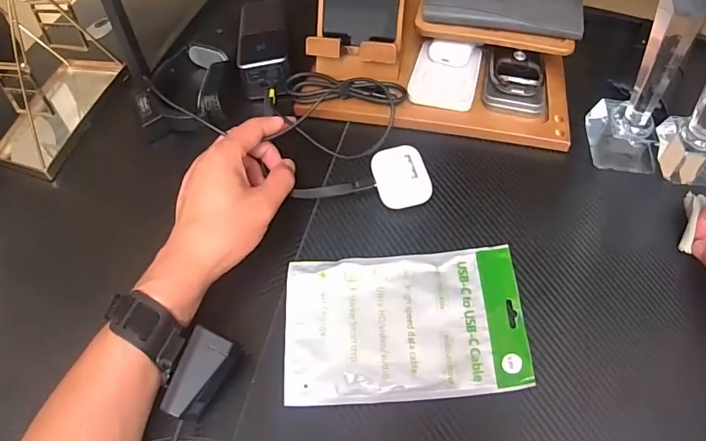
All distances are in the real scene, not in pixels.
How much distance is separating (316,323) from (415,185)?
139mm

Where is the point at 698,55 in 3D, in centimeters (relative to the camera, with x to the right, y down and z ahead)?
(42.4, -20.0, 44.6)

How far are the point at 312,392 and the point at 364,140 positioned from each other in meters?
0.239

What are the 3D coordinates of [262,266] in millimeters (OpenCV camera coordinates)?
(-73, 37, 380)

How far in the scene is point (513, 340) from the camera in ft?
1.059

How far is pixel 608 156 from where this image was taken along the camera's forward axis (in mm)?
404

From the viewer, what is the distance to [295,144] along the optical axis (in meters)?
0.436

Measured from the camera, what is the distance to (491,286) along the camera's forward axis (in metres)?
0.347

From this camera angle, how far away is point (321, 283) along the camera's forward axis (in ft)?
1.173

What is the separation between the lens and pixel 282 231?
1.282 feet

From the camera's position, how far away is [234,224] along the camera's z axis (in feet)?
1.129

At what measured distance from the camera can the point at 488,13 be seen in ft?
1.330

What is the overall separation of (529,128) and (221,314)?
0.318m

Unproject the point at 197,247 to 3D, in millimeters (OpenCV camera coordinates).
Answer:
(-112, 20, 329)

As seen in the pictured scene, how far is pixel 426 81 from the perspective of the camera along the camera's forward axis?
44.1 cm

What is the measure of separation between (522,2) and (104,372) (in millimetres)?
465
